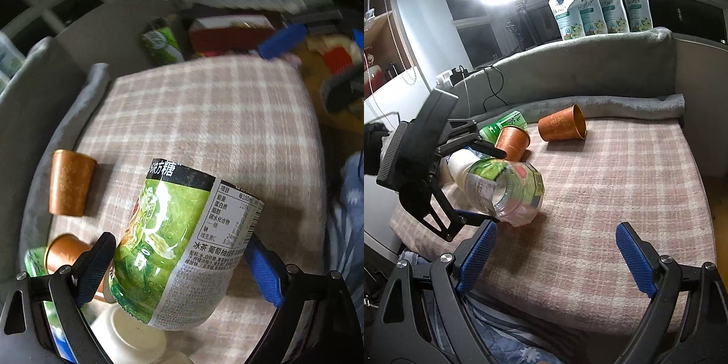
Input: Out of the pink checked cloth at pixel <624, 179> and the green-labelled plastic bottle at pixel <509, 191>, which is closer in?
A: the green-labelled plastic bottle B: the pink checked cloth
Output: A: the green-labelled plastic bottle
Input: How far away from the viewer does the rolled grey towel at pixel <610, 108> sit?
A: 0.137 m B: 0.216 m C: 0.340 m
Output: C: 0.340 m
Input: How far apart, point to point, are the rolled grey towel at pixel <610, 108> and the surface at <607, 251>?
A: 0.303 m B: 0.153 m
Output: A: 0.303 m
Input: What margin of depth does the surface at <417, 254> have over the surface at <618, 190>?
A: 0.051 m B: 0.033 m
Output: A: 0.051 m
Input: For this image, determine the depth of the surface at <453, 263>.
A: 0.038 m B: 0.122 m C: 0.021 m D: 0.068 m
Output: D: 0.068 m
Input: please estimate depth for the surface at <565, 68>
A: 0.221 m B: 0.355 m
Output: B: 0.355 m
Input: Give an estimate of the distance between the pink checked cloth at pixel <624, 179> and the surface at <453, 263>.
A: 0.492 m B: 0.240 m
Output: B: 0.240 m
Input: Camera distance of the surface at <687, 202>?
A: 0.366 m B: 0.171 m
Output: B: 0.171 m
